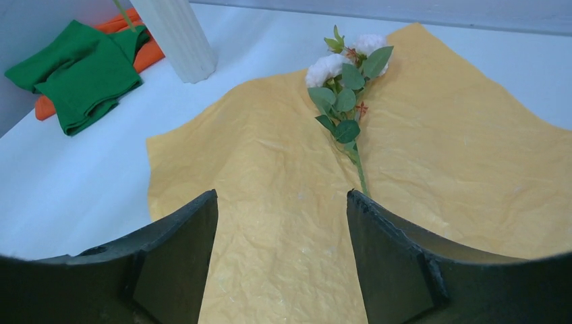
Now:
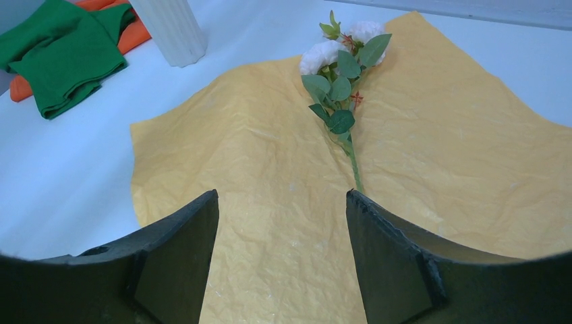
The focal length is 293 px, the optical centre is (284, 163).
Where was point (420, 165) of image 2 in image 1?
[425, 172]
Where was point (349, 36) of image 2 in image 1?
[353, 49]
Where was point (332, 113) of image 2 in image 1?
[338, 123]
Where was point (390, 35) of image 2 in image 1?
[392, 47]
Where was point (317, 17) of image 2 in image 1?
[321, 32]
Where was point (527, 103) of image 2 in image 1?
[529, 109]
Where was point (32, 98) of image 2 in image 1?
[55, 116]
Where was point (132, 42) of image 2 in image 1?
[147, 61]
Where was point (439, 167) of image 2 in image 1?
[443, 173]
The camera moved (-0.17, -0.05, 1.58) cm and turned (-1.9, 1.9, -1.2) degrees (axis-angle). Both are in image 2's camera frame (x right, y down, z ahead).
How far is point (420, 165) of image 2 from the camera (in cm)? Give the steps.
Match in image 1: (425, 172)
Lens distortion: small
Without the rotation = (425, 172) rotated by (1.9, -1.9, 1.2) degrees = (413, 165)
Disparity in x = 413 - 420 = -7 px, too small to triangulate
Depth ~ 34.7 cm
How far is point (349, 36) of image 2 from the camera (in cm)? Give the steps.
Match in image 1: (353, 49)
Lens distortion: small
Without the rotation = (353, 49) rotated by (1.9, -1.9, 1.2) degrees = (346, 40)
Disparity in y = 40 - 36 = 4 px, too small to triangulate
Depth ~ 42.8 cm
